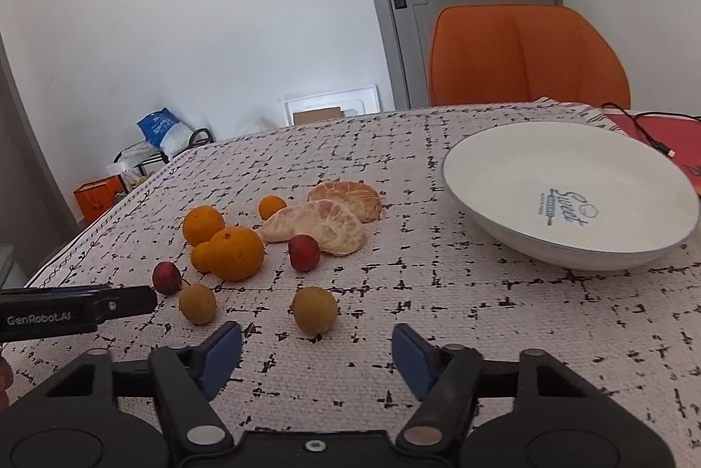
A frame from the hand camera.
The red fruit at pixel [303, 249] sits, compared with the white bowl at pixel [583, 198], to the left in the photo.
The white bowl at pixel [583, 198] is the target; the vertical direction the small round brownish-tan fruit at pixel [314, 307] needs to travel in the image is up.
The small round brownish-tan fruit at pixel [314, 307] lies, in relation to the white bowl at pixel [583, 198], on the left side of it in the image.
